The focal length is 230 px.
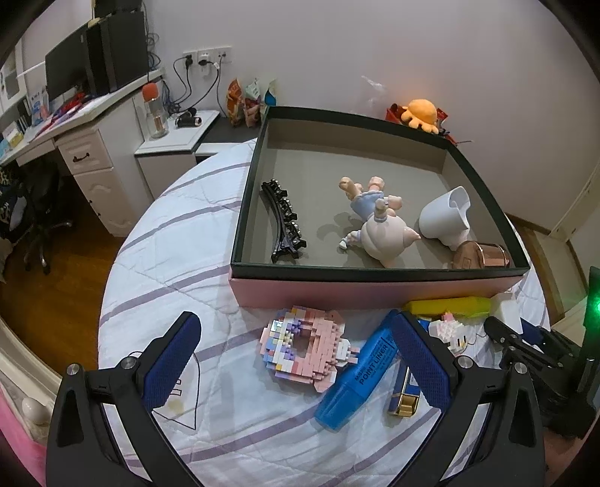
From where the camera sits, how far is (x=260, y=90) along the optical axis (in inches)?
33.90

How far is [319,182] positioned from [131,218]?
3.434 feet

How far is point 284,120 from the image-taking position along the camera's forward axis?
26.9cm

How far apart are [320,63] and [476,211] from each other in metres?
0.961

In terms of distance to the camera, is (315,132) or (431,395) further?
(315,132)

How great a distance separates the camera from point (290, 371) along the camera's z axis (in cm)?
12.2

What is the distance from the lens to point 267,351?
13.3 centimetres

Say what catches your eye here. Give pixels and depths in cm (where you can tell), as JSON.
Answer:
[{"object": "rose-gold case", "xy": [482, 254], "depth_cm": 15.7}, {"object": "pink block model", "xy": [305, 350]}, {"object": "white cup", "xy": [446, 217], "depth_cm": 18.4}, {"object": "open box", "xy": [375, 289], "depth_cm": 14.4}, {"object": "black hair clip", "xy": [283, 220], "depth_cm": 20.0}, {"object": "blue marker", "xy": [359, 375], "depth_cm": 13.2}]

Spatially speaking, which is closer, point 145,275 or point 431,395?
point 431,395

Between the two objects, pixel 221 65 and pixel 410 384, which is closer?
pixel 410 384

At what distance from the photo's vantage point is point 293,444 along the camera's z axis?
0.110 meters

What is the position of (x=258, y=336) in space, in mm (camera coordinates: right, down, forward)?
(-25, 64, 155)

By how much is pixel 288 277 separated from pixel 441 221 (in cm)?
16.3

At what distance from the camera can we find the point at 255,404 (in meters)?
0.125

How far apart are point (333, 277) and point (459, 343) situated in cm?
11.7

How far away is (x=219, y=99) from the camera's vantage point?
94.0cm

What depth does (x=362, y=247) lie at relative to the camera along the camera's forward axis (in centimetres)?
20.3

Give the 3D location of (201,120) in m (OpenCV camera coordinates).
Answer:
(-0.420, -0.570, 0.872)
